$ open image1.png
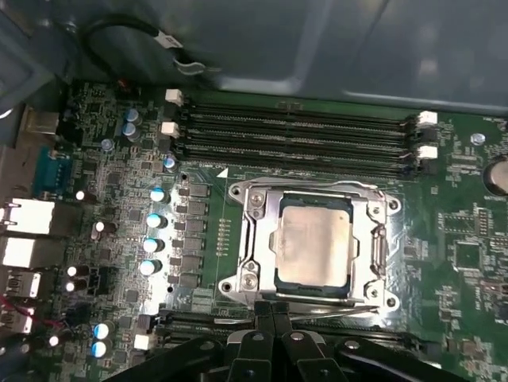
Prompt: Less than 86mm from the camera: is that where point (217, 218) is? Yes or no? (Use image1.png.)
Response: no

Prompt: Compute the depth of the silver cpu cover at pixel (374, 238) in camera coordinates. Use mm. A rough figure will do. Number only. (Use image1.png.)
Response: 179

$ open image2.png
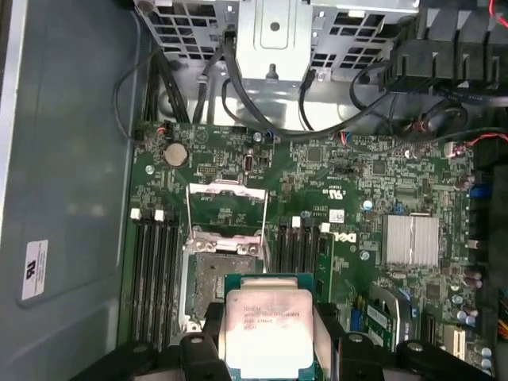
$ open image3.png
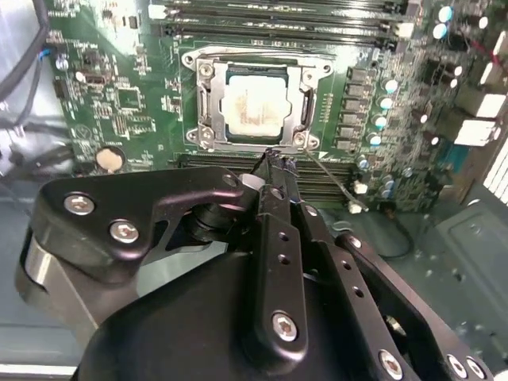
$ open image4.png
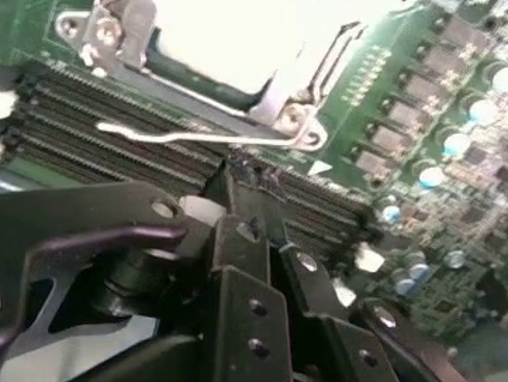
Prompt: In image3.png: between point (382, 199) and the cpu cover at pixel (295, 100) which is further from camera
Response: point (382, 199)

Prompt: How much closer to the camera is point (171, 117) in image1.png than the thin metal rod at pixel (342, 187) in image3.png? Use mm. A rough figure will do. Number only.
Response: 79

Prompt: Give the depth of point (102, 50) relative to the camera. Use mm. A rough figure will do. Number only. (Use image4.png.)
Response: 186

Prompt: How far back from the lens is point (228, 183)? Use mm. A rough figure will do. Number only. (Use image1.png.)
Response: 189

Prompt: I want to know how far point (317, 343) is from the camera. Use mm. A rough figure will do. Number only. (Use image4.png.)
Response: 99

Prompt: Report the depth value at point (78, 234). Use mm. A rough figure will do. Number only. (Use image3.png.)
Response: 64

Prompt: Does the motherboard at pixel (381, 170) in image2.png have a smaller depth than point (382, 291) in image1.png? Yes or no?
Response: no

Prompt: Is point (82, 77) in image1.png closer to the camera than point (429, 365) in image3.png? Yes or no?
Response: no

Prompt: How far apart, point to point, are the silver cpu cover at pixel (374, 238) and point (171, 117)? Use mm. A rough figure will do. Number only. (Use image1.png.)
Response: 134

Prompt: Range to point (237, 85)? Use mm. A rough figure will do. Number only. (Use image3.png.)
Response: 213

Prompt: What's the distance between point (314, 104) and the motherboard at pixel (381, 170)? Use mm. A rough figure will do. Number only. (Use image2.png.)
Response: 86

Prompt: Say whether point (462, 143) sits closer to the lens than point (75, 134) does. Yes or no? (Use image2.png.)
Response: no

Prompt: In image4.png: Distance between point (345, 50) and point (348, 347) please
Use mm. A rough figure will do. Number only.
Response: 121

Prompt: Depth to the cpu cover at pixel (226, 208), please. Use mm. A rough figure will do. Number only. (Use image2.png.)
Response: 279

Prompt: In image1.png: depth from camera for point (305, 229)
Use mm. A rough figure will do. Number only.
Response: 177

